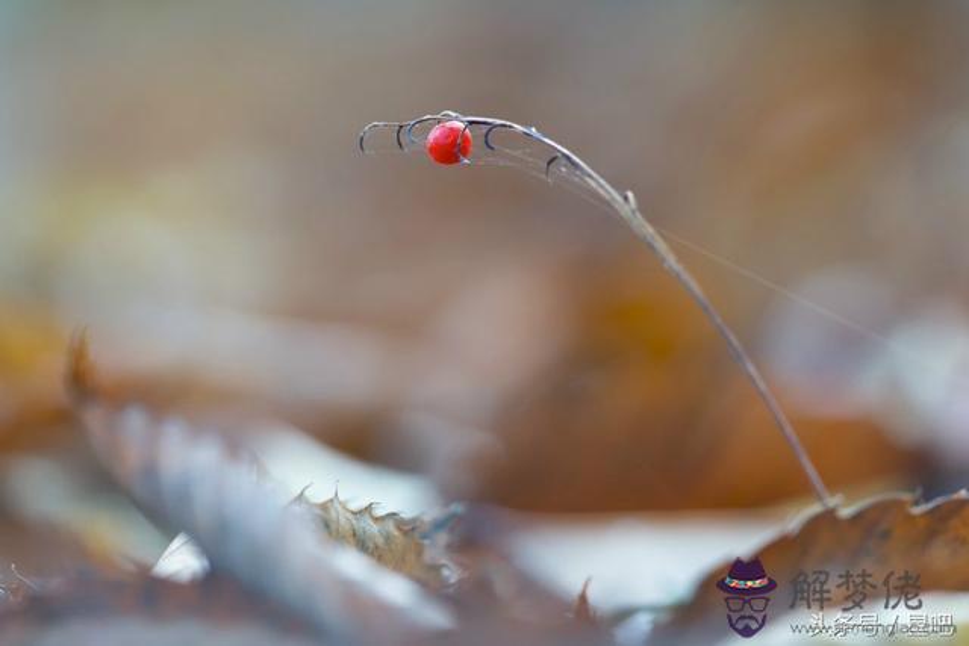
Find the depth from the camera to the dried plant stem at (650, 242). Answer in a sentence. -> The distance from the camera to the dried plant stem at (650, 242) is 11.2 in.
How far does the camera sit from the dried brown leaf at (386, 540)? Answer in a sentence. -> The range from the camera to the dried brown leaf at (386, 540) is 10.3 in.
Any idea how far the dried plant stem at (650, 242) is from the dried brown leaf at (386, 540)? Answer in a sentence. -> The direct distance between the dried plant stem at (650, 242) and the dried brown leaf at (386, 540) works out to 2.7 in.
